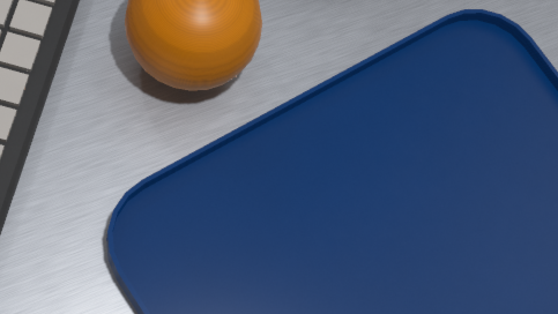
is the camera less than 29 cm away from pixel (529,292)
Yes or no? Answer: No.
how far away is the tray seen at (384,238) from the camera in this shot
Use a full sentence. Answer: The camera sees the tray seen at (384,238) at a depth of 64.7 cm.
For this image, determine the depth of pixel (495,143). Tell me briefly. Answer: The scene depth at pixel (495,143) is 67.8 cm.
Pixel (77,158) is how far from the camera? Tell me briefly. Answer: Pixel (77,158) is at a depth of 64.1 cm.
